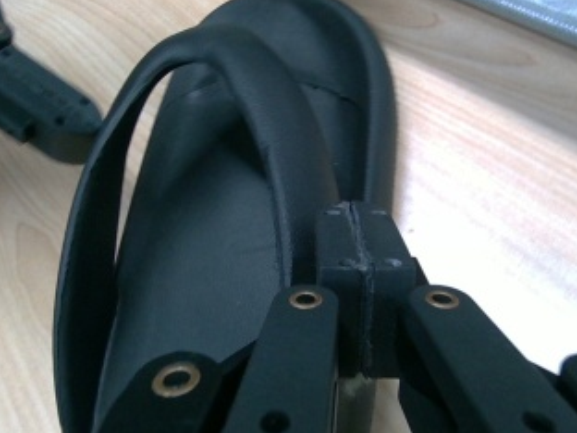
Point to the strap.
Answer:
(287, 132)

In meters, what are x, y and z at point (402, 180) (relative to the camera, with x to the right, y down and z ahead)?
(0.047, -0.015, 0.163)

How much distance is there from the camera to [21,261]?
0.708 ft

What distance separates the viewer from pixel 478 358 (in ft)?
0.182

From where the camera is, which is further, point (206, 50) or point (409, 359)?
point (206, 50)

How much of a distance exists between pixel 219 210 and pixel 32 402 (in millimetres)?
114

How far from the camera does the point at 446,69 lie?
0.177 metres

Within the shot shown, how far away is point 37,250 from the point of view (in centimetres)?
21.5

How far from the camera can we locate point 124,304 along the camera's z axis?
0.587ft

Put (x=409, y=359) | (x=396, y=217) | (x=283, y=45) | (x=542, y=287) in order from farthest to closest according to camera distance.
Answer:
1. (x=283, y=45)
2. (x=396, y=217)
3. (x=542, y=287)
4. (x=409, y=359)

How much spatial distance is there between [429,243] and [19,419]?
0.186 m

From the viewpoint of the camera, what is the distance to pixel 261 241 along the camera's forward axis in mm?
166

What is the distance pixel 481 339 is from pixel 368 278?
24mm

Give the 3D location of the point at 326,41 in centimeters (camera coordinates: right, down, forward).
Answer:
(1.9, -8.7, 19.8)

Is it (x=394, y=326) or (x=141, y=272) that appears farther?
(x=141, y=272)

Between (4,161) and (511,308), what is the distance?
284 mm

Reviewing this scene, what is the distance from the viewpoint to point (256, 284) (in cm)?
15.9

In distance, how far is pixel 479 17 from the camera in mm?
183
